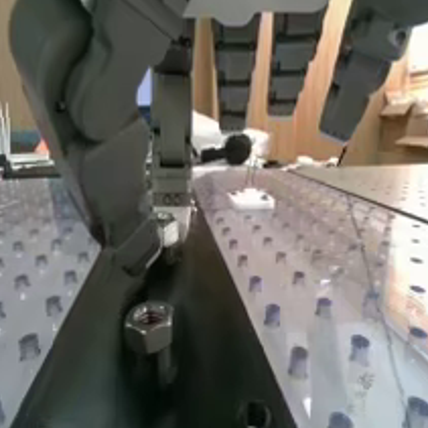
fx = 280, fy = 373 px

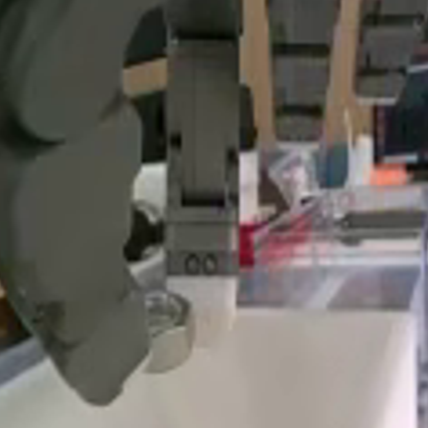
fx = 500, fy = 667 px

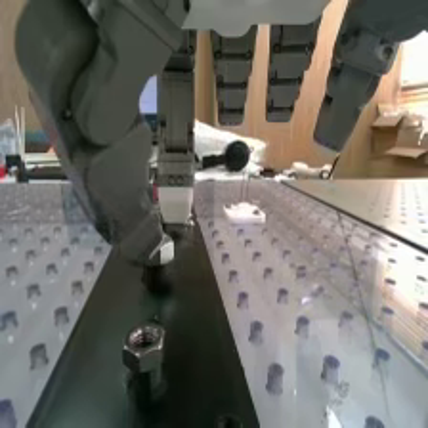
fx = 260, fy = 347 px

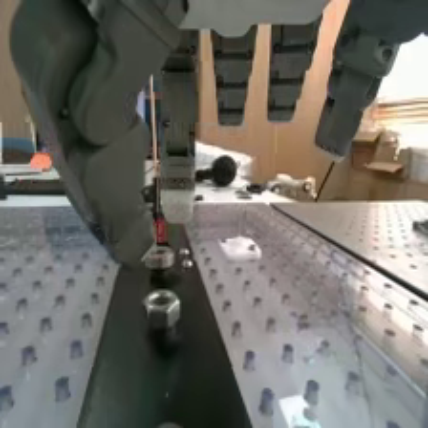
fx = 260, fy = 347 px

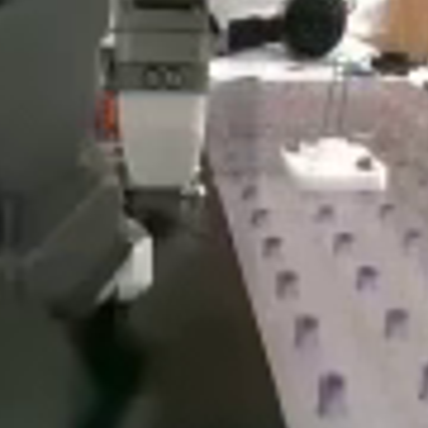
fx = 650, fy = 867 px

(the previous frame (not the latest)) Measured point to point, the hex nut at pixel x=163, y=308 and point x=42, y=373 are 6.7 centimetres apart.
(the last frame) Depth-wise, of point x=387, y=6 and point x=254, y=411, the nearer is point x=254, y=411.
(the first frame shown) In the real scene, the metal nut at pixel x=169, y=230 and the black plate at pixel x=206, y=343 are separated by 6.1 centimetres, point to point.
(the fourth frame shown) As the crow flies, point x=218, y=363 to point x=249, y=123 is 268.7 centimetres.
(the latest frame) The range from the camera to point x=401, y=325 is 17.1 centimetres.
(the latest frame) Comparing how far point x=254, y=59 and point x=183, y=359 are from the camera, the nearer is point x=183, y=359.
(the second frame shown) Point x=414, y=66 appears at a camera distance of 106.3 centimetres.
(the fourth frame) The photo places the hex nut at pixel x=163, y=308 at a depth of 14.1 centimetres.
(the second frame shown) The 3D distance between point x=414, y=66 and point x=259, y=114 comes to 185.6 centimetres.
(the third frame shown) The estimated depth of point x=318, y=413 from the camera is 9.1 centimetres.
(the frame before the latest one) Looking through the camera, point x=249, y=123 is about 269.2 centimetres away.
